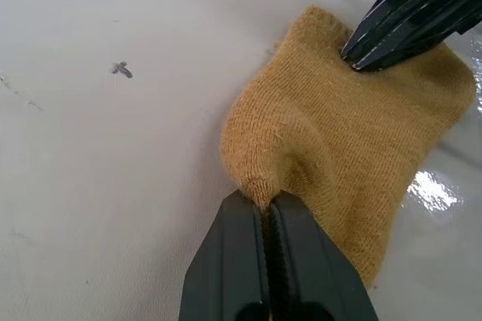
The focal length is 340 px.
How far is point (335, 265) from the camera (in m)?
0.066
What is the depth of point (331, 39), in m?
0.154
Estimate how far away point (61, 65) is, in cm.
11.6
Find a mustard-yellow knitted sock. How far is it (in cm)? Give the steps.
Location: (329, 134)
Edges: (253, 79), (415, 170)
Size in pixels = √((415 − 253)² + (170 − 79)²) = 186 px
Real size ≈ 7.2 cm
Depth = focal length × real size / size in pixels = 340 × 7.2 / 186 = 13.2 cm
